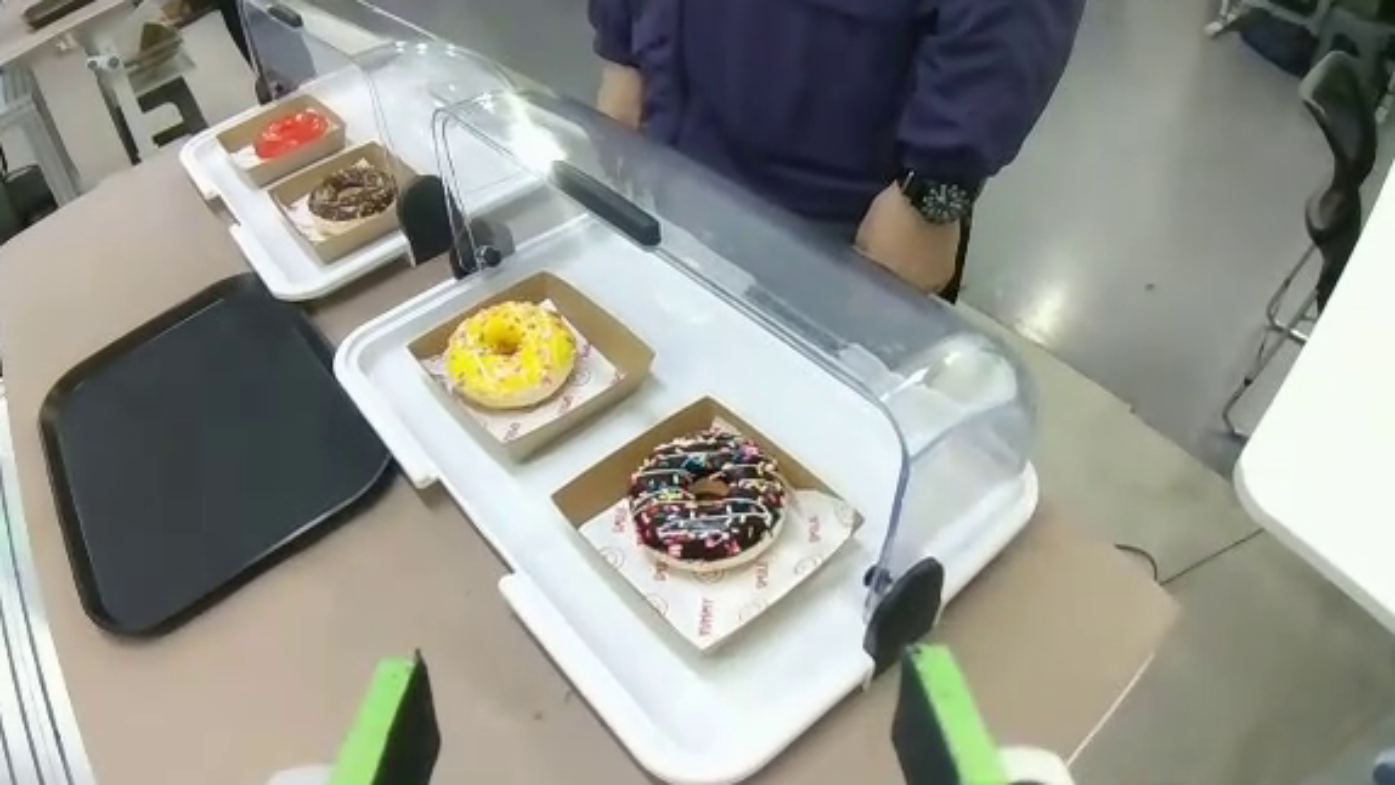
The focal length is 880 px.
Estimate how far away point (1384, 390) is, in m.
0.515
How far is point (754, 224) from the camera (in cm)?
45.4
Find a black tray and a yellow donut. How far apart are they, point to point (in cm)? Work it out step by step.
Black tray: at (205, 443), depth ≈ 64.3 cm
Yellow donut: at (514, 351), depth ≈ 64.4 cm
Offset across the image ≈ 26.2 cm
Depth offset = 64.4 − 64.3 = 0.1 cm
Distance = √(offset across the image² + depth offset²) = √(26.2² + 0.1²) = 26.2 cm
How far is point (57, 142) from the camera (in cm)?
160.9
